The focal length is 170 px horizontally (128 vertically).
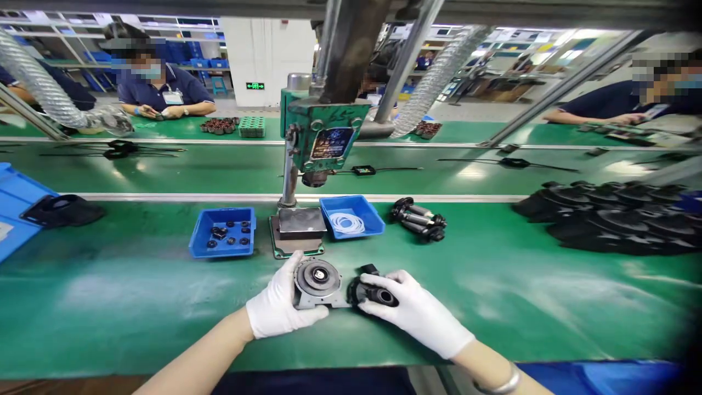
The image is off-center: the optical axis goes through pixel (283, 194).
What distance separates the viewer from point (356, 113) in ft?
0.485

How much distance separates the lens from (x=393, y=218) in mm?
451

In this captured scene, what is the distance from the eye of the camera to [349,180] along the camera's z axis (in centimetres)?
68.6

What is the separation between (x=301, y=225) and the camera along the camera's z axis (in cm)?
34.2

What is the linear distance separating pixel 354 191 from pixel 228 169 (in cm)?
53.3

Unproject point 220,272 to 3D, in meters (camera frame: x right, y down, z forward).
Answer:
(-0.126, 0.208, 0.342)

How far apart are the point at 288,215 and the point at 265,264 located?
141 millimetres

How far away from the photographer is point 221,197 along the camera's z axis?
20.65 inches

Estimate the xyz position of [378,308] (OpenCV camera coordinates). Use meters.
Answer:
(0.147, 0.235, 0.264)

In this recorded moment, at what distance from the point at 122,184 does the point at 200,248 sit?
62.6 centimetres

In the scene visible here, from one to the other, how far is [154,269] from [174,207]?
0.203m

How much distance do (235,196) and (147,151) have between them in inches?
20.45

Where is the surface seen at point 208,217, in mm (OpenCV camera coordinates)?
(-179, 72, 407)

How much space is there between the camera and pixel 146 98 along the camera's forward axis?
987mm

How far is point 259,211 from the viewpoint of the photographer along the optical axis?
46.1cm

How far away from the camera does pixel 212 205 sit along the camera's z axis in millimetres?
482

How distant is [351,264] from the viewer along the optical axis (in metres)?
0.370

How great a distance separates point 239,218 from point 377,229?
1.106ft
